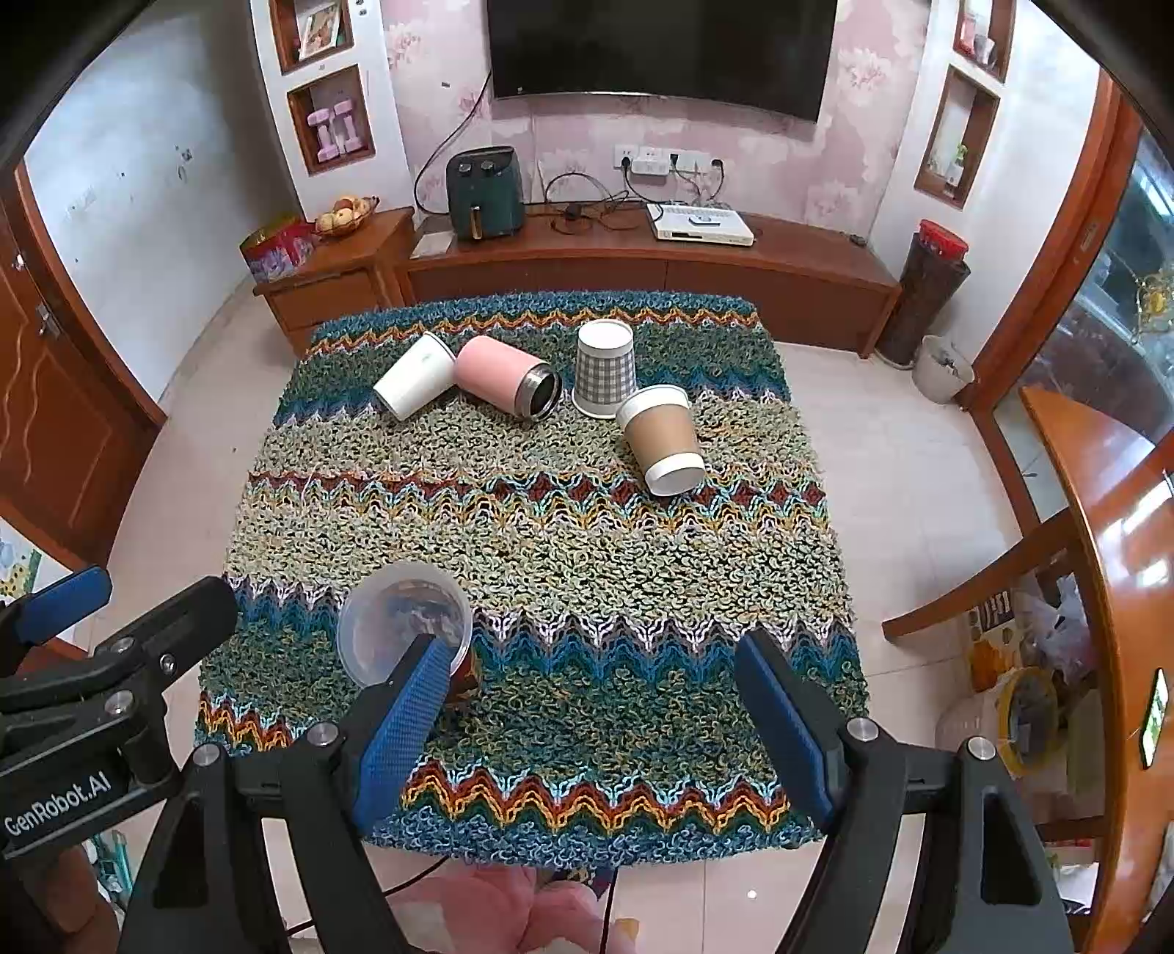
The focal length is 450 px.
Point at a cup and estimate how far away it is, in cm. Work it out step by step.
Location: (654, 419)
Opposite edges: (646, 387), (673, 495)
Size in the image = √((673 - 646)² + (495 - 387)²) = 111 px
Actual size ≈ 9.8 cm
Distance from the camera = focal length × actual size / size in the image = 450 × 9.8 / 111 = 39.7 cm
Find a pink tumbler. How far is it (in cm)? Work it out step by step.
Location: (503, 376)
Opposite edges: (494, 405), (521, 352)
Size in the image = √((521 - 494)² + (405 - 352)²) = 59 px
Actual size ≈ 5.9 cm
Distance from the camera = focal length × actual size / size in the image = 450 × 5.9 / 59 = 45.0 cm
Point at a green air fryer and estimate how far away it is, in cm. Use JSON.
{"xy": [486, 207], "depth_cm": 109.3}
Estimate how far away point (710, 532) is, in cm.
40.0
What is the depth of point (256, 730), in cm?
30.3
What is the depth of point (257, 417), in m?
1.354
